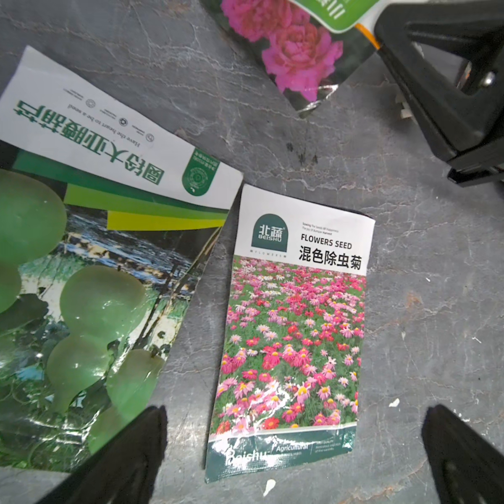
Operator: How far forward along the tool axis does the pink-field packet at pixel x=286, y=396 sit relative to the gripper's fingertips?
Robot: 7.0 cm or so.
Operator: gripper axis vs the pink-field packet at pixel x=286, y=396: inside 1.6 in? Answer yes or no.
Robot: no
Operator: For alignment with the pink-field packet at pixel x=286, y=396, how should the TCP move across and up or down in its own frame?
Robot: Move 0.5 cm to the left and 8.1 cm down.
